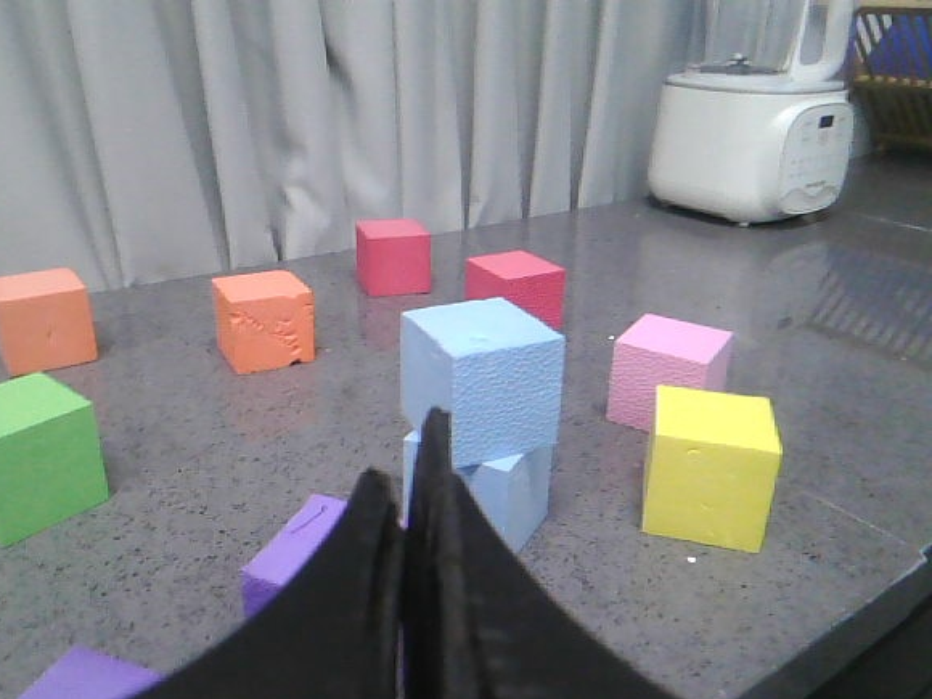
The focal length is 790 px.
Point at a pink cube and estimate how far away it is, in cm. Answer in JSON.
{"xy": [519, 277], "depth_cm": 63.4}
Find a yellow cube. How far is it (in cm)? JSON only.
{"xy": [715, 449], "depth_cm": 39.8}
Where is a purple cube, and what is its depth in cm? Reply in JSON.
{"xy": [277, 563], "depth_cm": 31.2}
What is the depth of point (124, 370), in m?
0.601
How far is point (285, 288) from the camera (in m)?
0.599
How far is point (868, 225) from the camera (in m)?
1.022
